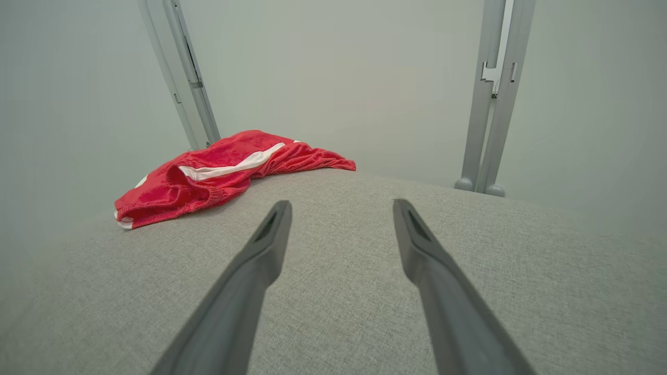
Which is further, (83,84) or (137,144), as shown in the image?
(137,144)

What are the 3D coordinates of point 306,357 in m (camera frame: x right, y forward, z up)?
(-0.018, 0.175, -0.118)

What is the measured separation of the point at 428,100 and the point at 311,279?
0.53 metres

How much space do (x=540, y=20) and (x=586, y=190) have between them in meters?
0.34

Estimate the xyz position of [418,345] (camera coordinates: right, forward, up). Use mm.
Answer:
(58, 173, -108)

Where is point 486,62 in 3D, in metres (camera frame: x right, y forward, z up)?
(0.312, 0.514, 0.253)

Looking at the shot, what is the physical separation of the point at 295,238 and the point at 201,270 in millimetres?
100

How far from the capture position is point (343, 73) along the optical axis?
0.69 m

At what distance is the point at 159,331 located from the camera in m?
0.21

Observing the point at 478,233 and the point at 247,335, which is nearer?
the point at 247,335

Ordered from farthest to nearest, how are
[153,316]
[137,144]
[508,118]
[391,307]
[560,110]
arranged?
1. [137,144]
2. [508,118]
3. [560,110]
4. [153,316]
5. [391,307]

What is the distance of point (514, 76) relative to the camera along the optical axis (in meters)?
0.49

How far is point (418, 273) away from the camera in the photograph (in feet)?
0.27

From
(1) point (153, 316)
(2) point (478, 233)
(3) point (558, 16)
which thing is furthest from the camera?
(3) point (558, 16)

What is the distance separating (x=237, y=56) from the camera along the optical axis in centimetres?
86.0

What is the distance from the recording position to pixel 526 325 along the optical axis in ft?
0.57

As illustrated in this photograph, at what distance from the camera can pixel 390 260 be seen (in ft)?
0.79

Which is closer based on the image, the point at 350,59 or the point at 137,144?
the point at 350,59

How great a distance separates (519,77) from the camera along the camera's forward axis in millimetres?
488

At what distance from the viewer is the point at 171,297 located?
236 millimetres

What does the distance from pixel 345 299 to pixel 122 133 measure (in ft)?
3.32

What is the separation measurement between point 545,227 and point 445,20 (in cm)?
45.9

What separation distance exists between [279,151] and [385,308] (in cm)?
33.4
